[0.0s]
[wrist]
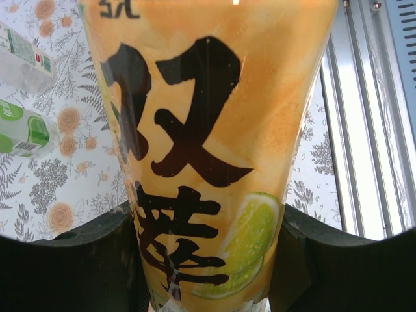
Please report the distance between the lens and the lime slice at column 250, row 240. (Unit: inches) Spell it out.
Three inches
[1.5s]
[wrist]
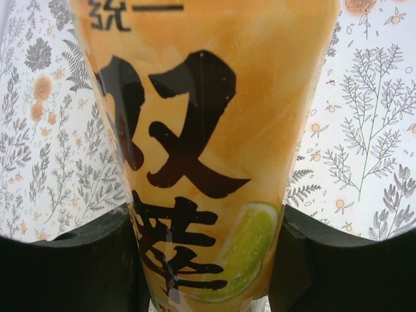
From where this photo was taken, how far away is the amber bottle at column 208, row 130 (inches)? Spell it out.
Two inches
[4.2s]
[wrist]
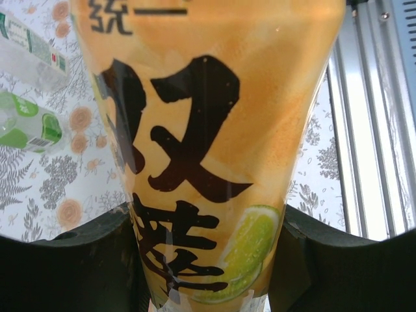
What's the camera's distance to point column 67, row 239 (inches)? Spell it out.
Three inches
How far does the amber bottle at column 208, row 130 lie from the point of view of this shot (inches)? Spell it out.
Two inches
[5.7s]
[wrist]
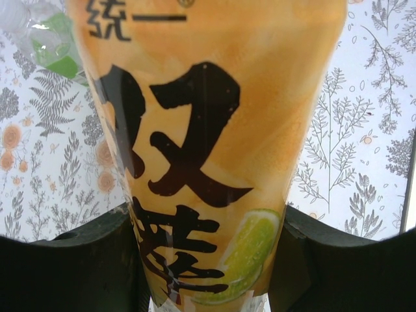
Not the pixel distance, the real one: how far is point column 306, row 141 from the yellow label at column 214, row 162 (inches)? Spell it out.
Eleven inches
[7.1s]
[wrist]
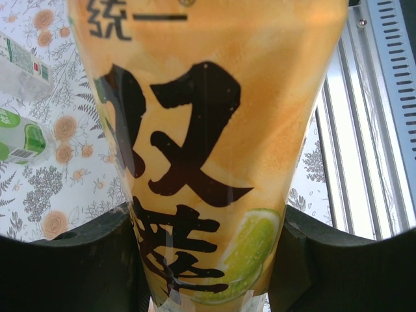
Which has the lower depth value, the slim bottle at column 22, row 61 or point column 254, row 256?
Point column 254, row 256
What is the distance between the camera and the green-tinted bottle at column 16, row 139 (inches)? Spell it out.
Thirteen inches
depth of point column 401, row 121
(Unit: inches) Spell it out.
Thirteen inches
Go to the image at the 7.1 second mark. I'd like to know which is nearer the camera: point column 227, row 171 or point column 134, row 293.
Point column 227, row 171
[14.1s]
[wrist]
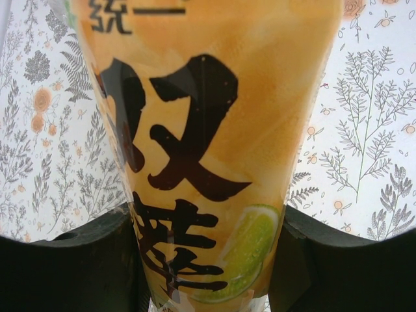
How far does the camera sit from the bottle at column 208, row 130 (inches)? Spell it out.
Two inches
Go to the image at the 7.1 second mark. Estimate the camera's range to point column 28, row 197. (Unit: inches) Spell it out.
Fifteen inches
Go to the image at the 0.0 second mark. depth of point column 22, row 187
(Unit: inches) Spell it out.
Fifteen inches
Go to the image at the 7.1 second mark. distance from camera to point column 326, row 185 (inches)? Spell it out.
Thirteen inches
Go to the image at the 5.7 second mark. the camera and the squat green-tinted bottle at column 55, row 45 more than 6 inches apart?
Yes
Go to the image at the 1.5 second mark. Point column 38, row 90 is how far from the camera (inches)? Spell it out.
Seventeen inches
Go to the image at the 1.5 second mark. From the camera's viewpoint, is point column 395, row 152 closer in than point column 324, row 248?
No
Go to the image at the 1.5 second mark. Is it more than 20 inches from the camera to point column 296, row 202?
No
